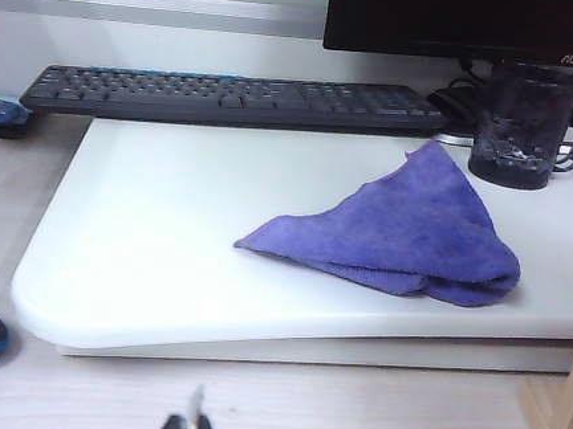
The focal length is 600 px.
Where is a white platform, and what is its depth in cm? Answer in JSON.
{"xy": [130, 272], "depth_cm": 37.6}
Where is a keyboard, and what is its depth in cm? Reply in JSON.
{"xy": [104, 93], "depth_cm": 62.9}
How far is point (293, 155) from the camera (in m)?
0.574
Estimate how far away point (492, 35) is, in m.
0.649
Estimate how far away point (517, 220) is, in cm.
49.4
